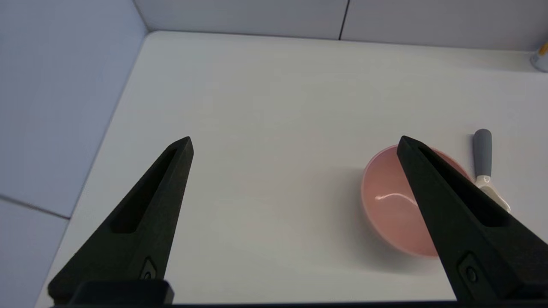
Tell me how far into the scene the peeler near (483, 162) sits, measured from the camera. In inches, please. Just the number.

16.9

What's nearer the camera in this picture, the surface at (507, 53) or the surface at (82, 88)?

surface at (82, 88)

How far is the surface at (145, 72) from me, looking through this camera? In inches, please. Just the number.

21.1

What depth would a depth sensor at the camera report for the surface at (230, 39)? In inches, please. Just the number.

22.6

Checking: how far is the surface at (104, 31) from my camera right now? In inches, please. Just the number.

17.8

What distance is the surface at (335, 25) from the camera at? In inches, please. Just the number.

21.1

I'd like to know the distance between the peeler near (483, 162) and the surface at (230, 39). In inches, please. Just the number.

20.2

